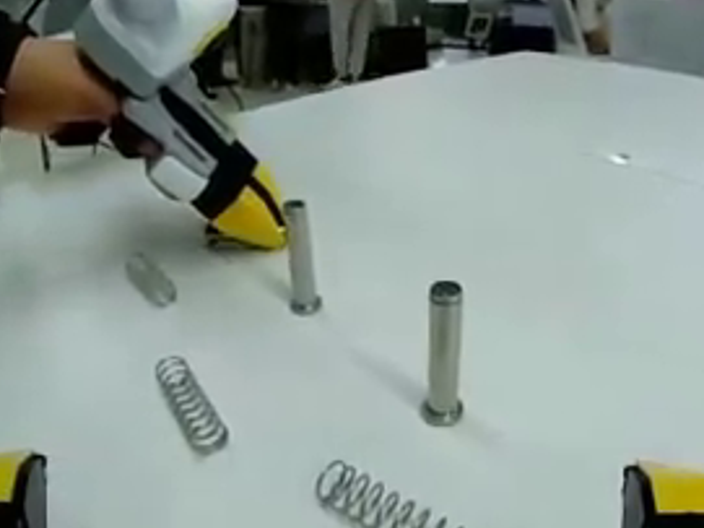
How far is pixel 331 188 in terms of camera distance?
0.445m

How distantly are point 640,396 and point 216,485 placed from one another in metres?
0.173

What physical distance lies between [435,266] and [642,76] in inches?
31.25

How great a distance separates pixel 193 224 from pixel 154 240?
34mm

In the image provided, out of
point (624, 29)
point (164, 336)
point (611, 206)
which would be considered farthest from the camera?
point (624, 29)

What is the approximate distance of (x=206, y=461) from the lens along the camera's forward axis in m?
0.197

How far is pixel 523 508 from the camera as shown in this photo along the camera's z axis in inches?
6.58

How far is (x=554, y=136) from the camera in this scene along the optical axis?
53.6 cm

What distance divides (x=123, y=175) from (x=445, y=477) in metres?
0.466

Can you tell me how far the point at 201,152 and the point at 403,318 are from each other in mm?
152

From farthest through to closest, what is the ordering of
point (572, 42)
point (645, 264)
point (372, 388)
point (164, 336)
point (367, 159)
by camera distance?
point (572, 42) > point (367, 159) > point (645, 264) > point (164, 336) > point (372, 388)

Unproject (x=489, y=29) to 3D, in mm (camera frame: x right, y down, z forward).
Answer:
(1293, -2133, 4640)

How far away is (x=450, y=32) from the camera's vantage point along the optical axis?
213.05 inches

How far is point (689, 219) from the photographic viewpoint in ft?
1.126

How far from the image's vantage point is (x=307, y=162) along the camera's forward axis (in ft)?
1.675

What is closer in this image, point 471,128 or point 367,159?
point 367,159

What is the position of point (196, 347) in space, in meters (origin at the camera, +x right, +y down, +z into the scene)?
(-0.077, 0.042, 0.263)

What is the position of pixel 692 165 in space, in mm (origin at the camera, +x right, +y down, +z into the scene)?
(321, -87, 440)

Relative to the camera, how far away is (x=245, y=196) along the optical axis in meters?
0.327

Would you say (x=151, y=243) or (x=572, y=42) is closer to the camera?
(x=151, y=243)

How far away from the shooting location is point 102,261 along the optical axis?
1.171ft

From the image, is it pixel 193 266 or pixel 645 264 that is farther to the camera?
pixel 193 266

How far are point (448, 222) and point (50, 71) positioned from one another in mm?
269
